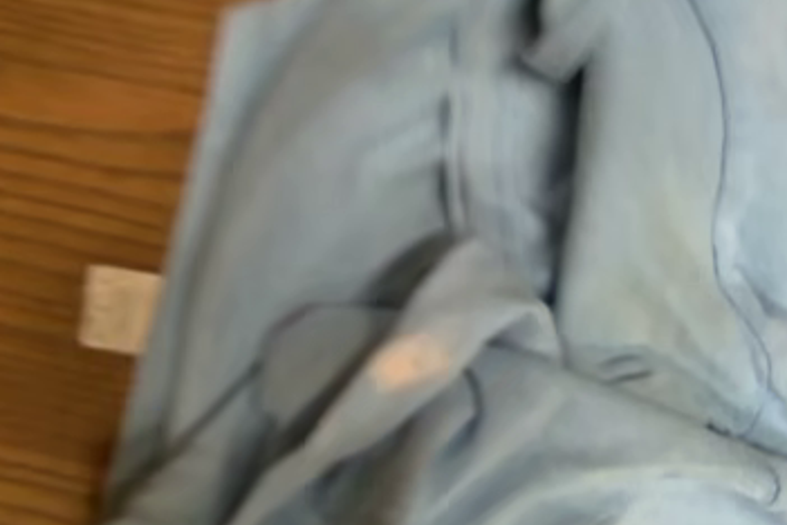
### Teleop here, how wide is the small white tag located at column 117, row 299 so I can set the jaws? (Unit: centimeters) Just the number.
2.3

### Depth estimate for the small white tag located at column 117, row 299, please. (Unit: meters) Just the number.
0.234

